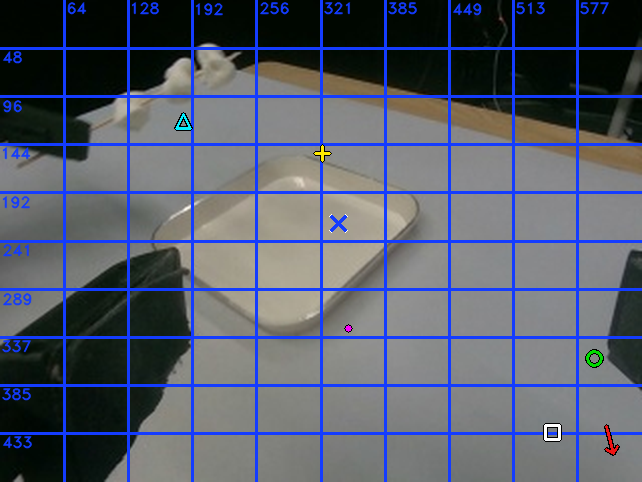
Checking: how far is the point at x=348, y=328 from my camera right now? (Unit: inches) 10.0 inches
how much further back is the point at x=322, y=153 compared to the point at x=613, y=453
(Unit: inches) 9.2 inches
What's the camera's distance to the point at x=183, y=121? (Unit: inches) 20.0 inches
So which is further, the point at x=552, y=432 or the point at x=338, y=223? The point at x=338, y=223
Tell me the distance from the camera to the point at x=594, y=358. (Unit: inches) 8.5 inches
